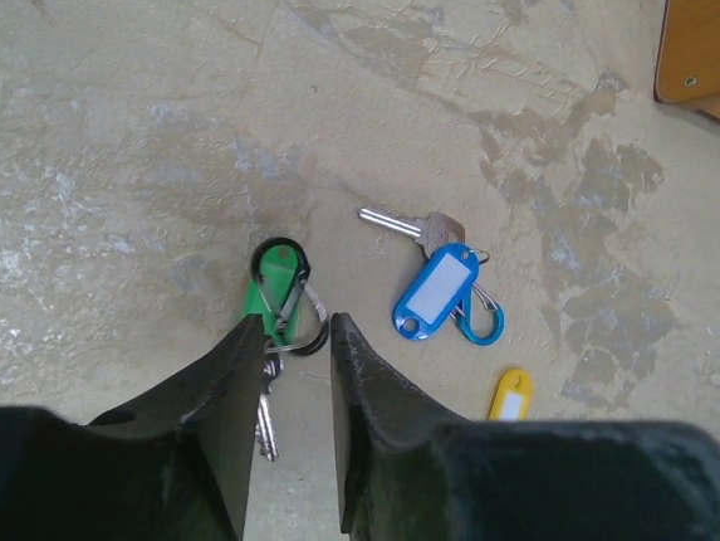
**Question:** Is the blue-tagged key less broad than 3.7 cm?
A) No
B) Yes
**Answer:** B

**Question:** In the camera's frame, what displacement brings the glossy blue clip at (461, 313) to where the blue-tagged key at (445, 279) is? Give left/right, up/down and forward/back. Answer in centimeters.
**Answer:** 0.9 cm to the left / 1.6 cm up / 0.8 cm back

